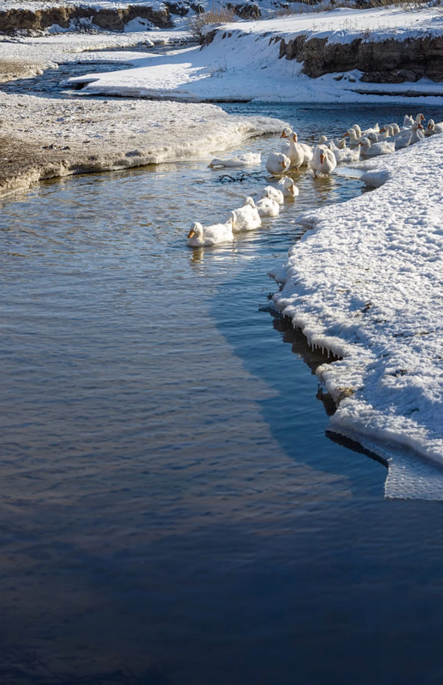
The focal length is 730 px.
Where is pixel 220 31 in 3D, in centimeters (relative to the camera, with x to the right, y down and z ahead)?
(-3, -1582, 3694)

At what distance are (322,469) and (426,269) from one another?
124 inches

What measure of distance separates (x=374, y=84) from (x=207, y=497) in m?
26.2

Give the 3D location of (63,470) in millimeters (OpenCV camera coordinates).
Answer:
(-988, 794, 4523)

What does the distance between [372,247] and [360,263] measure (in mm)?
530

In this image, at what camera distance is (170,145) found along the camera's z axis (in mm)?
15438

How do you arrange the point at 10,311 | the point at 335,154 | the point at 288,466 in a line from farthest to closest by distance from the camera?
1. the point at 335,154
2. the point at 10,311
3. the point at 288,466

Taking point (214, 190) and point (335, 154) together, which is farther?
point (335, 154)

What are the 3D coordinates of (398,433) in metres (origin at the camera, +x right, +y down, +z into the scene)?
(1.11, 0.57, 4.54)

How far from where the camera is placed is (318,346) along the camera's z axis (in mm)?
6145

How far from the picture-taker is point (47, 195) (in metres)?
12.2

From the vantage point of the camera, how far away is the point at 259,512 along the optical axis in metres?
4.05

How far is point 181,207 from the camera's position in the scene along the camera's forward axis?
37.3ft

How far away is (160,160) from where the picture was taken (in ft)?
49.6

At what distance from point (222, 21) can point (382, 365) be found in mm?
43676

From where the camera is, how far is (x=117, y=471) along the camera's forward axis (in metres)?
4.49

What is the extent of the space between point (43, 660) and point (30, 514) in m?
1.10

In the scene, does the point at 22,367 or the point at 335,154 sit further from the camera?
the point at 335,154

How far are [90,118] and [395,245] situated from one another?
1279 cm

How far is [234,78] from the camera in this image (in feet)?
96.8

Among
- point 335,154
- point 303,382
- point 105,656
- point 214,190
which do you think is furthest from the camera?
point 335,154

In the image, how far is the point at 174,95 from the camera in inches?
1023
